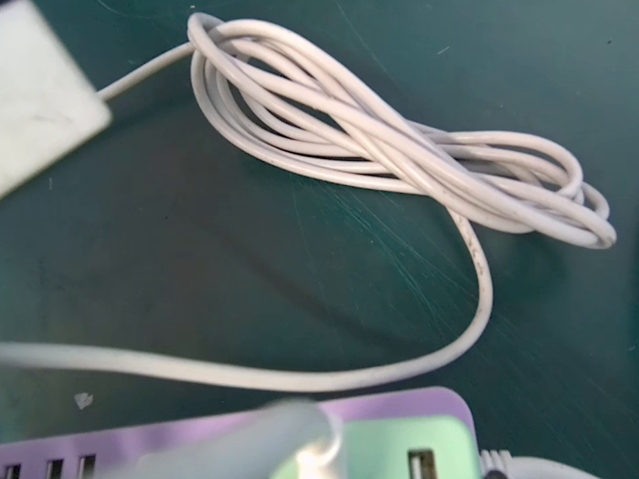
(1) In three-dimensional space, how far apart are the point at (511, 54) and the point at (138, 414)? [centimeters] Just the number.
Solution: 19.8
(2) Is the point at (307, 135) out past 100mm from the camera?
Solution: Yes
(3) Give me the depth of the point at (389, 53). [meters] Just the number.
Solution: 0.201
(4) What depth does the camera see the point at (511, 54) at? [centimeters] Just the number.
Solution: 19.1
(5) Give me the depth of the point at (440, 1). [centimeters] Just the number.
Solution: 20.7
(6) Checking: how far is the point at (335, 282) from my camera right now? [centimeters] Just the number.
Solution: 16.8
